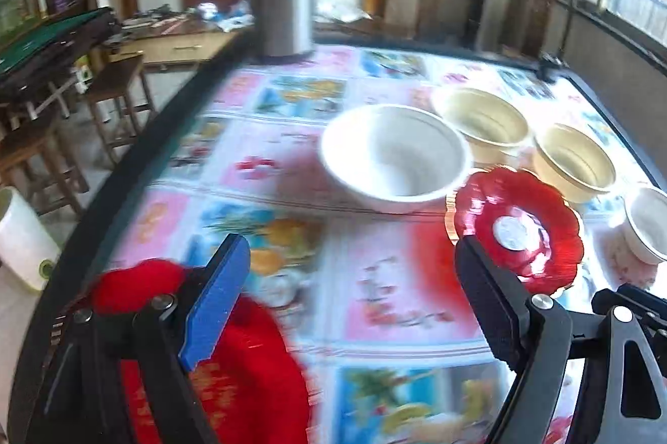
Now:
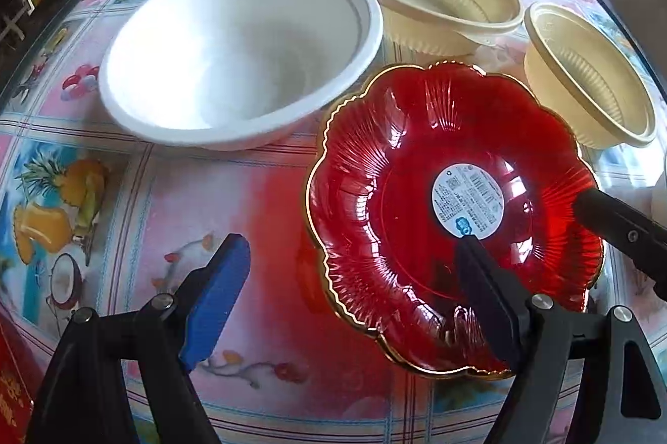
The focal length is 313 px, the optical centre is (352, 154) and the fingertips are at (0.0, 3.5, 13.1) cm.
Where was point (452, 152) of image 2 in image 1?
[503, 211]
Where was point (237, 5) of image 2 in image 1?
[379, 135]
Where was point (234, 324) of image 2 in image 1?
[411, 297]
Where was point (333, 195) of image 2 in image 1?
[459, 230]
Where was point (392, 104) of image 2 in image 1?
[475, 190]
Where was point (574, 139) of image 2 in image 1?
[565, 200]
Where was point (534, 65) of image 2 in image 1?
[539, 162]
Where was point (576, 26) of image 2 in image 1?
[567, 132]
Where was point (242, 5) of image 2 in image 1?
[382, 135]
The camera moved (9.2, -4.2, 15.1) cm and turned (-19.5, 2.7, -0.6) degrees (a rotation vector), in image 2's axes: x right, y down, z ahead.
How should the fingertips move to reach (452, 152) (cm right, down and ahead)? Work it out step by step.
In image 1: (503, 211)
Lens distortion: too large to triangulate
Estimated depth: about 16.7 cm
Right of the camera: about 5.5 cm
Down from the camera: about -0.1 cm
Offset = (right, down, depth) - fingertips = (5.5, -0.1, 16.7) - (0.0, 3.5, 13.1) = (5.5, -3.6, 3.6) cm
Between the fingers? no
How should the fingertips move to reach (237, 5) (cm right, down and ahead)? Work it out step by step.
In image 1: (379, 135)
Lens distortion: too large to triangulate
Estimated depth: about 18.0 cm
Right of the camera: about -7.6 cm
Down from the camera: about -9.9 cm
Offset = (right, down, depth) - fingertips = (-7.6, -9.9, 18.0) - (0.0, 3.5, 13.1) = (-7.6, -13.4, 4.9) cm
Between the fingers? no
